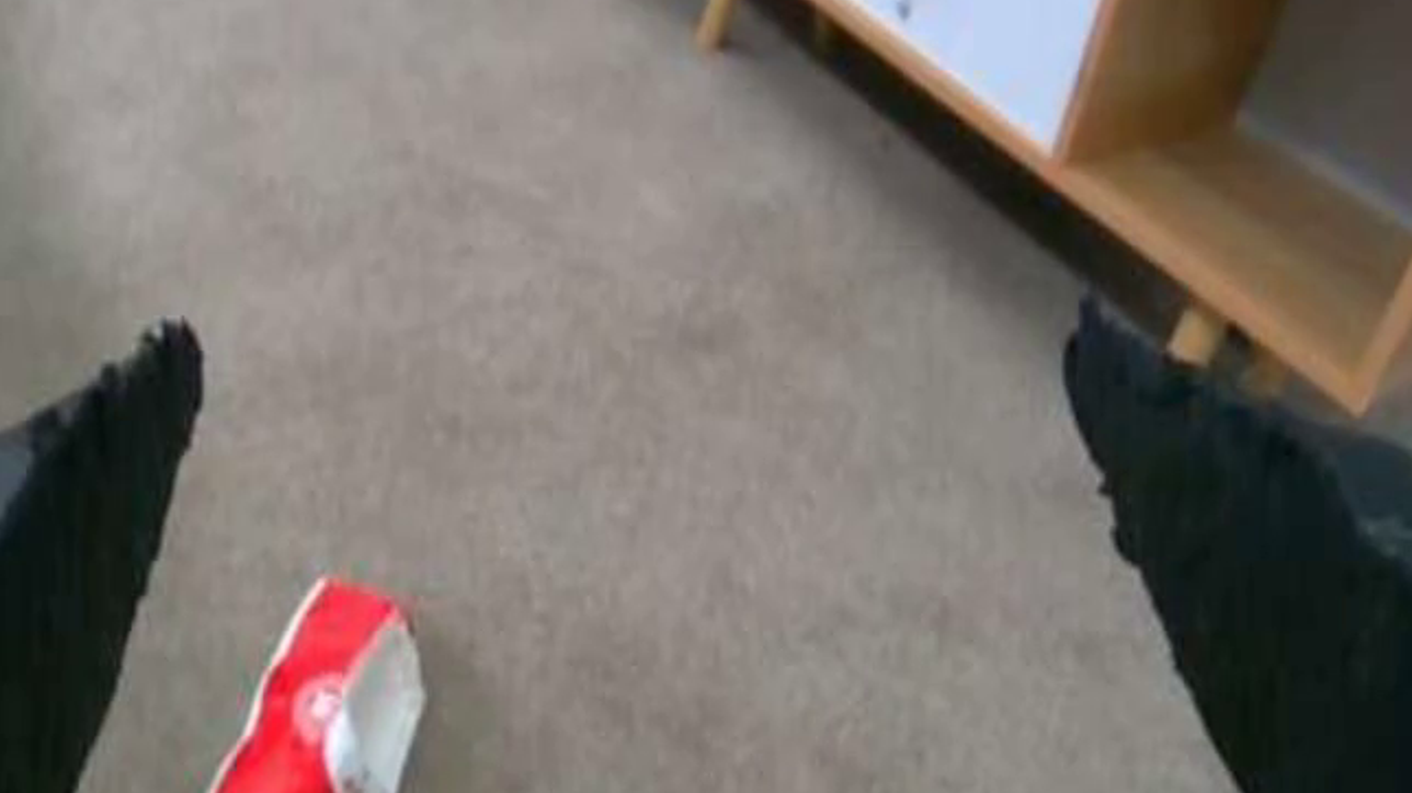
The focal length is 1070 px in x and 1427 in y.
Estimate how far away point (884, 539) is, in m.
0.88
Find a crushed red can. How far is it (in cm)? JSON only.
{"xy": [314, 765], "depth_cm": 63.6}
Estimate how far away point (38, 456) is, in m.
0.09
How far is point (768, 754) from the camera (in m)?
0.73
